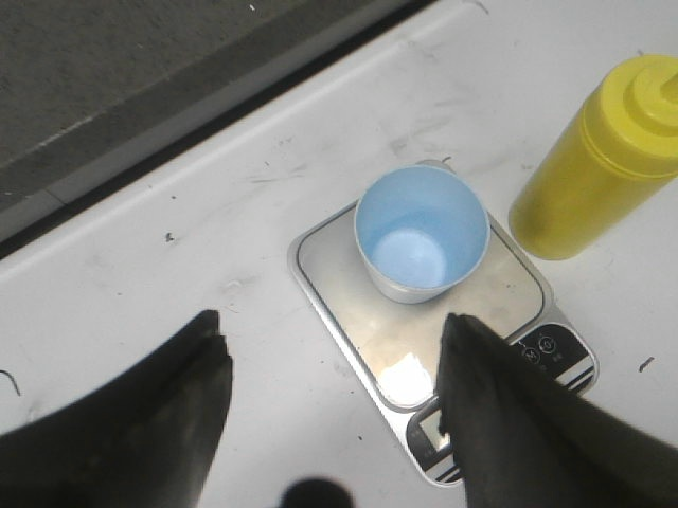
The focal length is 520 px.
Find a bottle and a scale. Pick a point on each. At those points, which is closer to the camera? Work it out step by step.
Bottle: pixel (612, 158), depth: about 26.7 cm
Scale: pixel (389, 339), depth: about 35.1 cm
Compare the depths: 26.7 < 35.1
Closer to the camera: bottle
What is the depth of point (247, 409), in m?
0.37
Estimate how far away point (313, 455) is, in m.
0.36
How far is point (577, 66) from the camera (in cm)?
46.8
